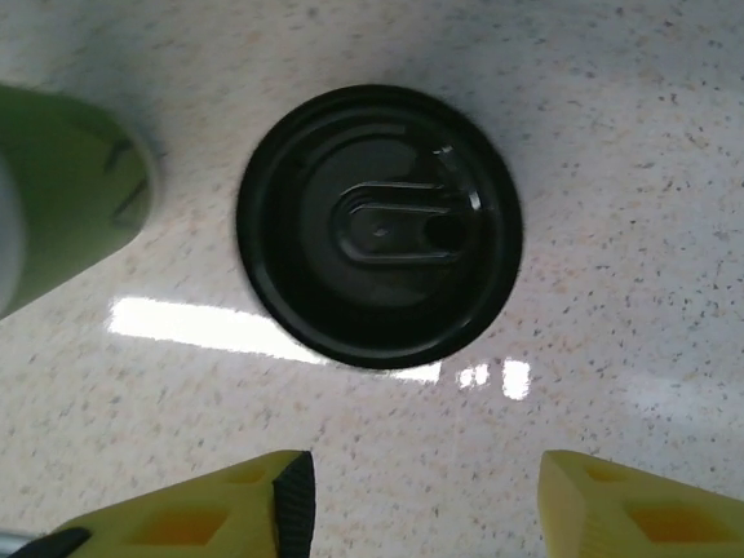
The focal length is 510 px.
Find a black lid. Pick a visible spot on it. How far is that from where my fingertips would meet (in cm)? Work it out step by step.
Where the fingertips would meet: pixel (422, 474), depth ≈ 9.3 cm
Black lid: pixel (380, 220), depth ≈ 17.9 cm
Forward = object depth − fingertip depth = 17.9 − 9.3 = 8.6 cm
Right of the fingertips ≈ -1.4 cm
Down from the fingertips ≈ -5.8 cm
Straight-line distance = √(forward² + right² + down²) = √(8.6² + (-1.4)² + (-5.8)²) = 10.5 cm
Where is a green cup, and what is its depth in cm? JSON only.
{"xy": [75, 172], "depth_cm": 16.0}
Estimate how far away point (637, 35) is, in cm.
19.6
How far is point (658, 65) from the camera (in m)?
0.20
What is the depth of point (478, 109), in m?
0.21
